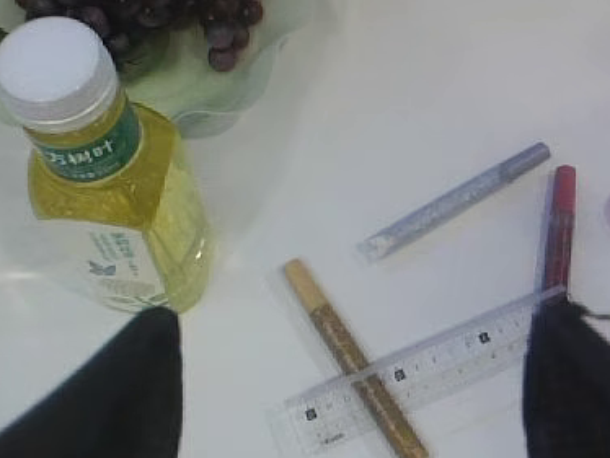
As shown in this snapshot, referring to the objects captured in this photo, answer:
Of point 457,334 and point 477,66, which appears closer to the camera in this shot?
point 457,334

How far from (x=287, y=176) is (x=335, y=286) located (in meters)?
0.08

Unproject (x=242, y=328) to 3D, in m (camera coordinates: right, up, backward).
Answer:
(-0.035, -0.055, -0.456)

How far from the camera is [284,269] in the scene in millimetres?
466

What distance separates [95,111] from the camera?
0.30 m

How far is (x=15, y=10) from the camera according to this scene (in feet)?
1.64

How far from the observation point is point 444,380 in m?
0.44

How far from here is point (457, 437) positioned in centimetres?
42.8

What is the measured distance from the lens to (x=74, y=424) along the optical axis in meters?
0.09

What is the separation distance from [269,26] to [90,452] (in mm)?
452

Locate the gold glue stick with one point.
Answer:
(354, 362)

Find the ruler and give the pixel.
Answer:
[468, 356]

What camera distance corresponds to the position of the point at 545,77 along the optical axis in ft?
1.69

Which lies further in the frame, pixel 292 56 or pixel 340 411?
pixel 292 56

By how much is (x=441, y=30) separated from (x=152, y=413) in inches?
18.43

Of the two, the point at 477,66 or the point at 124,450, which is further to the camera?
the point at 477,66

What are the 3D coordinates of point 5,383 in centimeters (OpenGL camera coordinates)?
(-15.9, -8.1, -45.0)

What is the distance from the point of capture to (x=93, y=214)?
342mm

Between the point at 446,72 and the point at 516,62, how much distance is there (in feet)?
0.16
